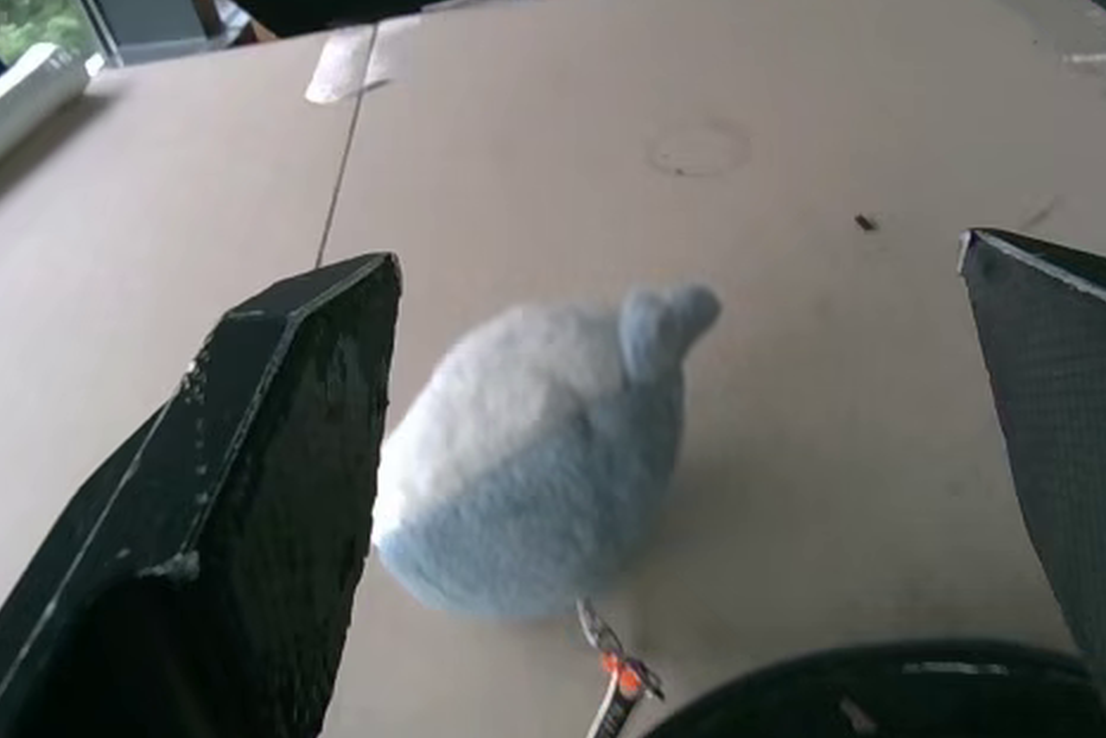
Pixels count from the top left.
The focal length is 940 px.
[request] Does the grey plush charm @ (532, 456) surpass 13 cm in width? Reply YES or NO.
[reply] NO
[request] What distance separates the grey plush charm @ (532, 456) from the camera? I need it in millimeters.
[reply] 202
